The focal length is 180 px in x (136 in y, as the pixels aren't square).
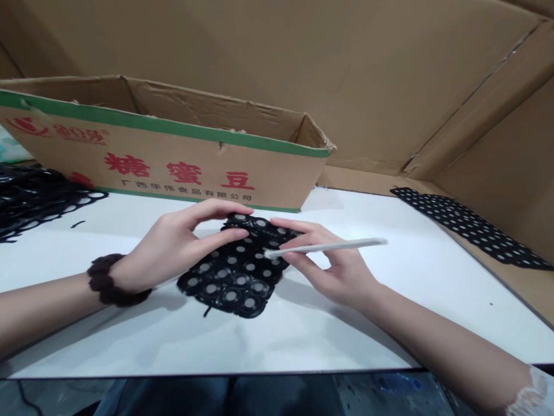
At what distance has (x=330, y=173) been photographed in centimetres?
53.9

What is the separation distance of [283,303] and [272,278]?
3.7 cm

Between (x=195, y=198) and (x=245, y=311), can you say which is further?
(x=195, y=198)

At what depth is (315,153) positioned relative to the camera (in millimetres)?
243

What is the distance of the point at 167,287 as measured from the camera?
198 mm

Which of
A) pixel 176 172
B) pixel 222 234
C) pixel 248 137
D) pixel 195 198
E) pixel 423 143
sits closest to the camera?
pixel 222 234

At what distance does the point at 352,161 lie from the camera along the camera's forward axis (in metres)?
0.594

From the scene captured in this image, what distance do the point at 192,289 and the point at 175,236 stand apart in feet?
0.329

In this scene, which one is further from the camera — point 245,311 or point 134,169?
point 134,169

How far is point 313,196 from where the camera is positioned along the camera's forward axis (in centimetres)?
42.4

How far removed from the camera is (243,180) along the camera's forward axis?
0.921 ft

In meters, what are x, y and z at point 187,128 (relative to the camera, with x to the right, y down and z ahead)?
(-0.106, -0.124, 0.221)

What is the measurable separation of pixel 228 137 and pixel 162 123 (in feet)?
0.247

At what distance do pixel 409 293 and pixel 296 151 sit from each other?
299mm

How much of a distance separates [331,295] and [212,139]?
259 mm

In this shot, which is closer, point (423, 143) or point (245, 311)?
point (245, 311)

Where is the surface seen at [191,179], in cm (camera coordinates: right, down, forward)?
(-13.1, -5.7, 28.5)

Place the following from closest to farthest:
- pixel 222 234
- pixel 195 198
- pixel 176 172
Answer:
1. pixel 222 234
2. pixel 176 172
3. pixel 195 198

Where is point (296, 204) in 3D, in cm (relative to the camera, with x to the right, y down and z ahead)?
(3.8, -0.8, 34.3)

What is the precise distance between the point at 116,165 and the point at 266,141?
222mm

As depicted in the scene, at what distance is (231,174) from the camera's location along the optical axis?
0.895ft

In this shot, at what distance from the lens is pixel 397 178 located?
1.983ft

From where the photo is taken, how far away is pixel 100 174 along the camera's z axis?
0.287 m
